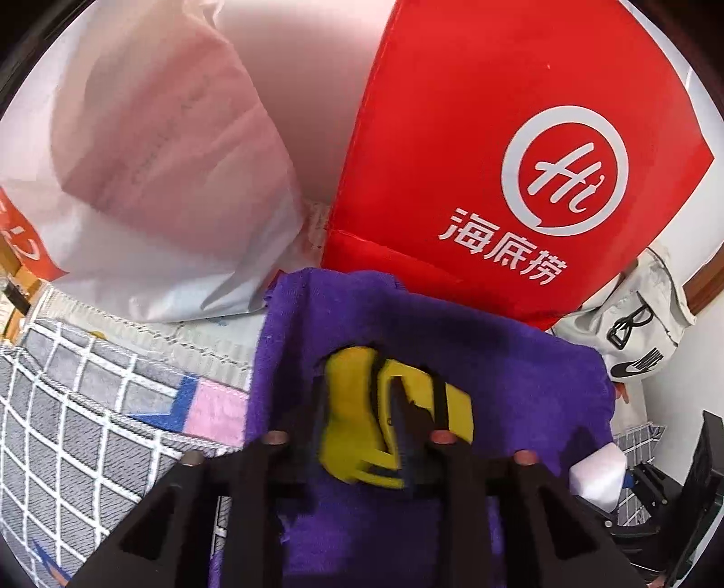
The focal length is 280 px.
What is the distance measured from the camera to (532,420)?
0.197 metres

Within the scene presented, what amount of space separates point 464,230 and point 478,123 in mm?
67

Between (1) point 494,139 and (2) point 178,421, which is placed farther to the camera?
(2) point 178,421

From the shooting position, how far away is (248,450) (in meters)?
0.073

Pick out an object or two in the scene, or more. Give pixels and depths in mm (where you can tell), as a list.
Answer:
- checked blanket (82, 407)
- white backpack (643, 335)
- white plastic bag (150, 181): 66 mm
- yellow pouch (362, 416): 133 mm
- purple towel (521, 380): 213 mm
- red paper bag (498, 158): 108 mm

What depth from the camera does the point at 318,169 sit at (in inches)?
8.92

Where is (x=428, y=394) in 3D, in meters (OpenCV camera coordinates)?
(0.041, 0.046, 0.152)

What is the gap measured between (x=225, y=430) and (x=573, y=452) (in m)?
0.302

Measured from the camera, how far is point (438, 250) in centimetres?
16.9

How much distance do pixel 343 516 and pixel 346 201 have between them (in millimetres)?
185

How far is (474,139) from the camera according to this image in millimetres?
103

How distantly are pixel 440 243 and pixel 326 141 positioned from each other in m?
0.134

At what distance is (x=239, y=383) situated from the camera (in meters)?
0.158

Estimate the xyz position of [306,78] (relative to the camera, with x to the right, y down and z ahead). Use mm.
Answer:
(-40, -183, 154)

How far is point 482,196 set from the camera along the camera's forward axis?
0.421 feet

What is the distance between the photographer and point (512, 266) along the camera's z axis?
165 millimetres

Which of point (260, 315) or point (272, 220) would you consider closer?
point (272, 220)

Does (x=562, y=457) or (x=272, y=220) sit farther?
(x=562, y=457)
